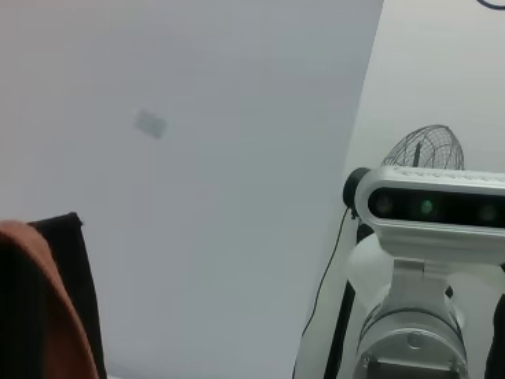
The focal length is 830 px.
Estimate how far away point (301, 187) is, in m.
0.841
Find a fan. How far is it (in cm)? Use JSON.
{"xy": [434, 146], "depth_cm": 244.7}
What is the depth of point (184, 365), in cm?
86.6
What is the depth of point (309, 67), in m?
0.827
